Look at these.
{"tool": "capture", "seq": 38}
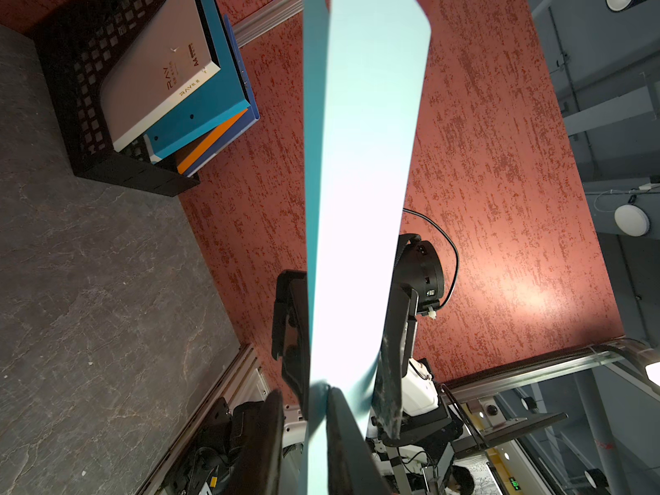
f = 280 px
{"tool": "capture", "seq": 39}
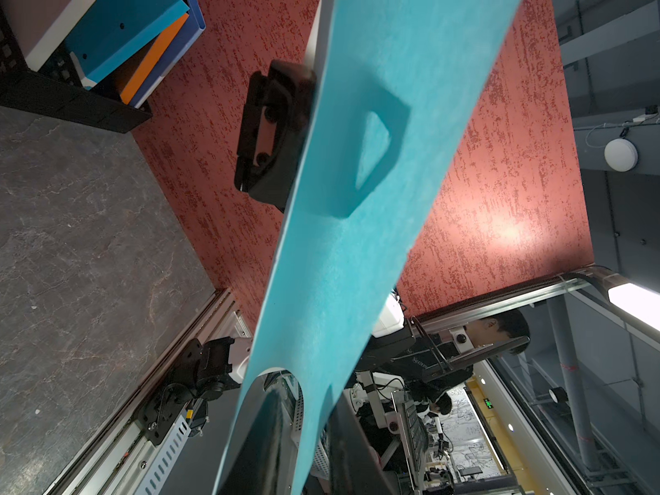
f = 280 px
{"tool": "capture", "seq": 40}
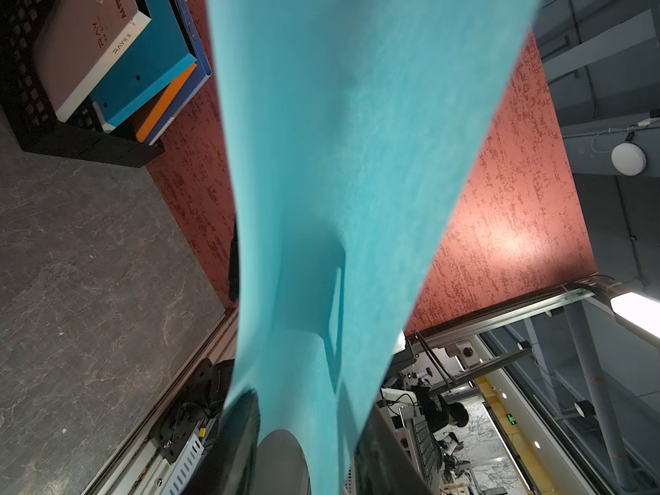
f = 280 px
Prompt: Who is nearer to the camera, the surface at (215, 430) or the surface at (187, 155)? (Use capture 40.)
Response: It's the surface at (215, 430).

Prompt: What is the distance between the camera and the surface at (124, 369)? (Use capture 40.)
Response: Its depth is about 45.7 cm.

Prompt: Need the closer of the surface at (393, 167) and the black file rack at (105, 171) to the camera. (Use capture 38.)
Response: The surface at (393, 167) is the nearer one.

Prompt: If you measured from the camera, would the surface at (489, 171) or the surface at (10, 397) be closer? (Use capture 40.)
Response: The surface at (10, 397).

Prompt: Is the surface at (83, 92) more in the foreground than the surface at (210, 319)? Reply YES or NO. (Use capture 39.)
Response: YES.

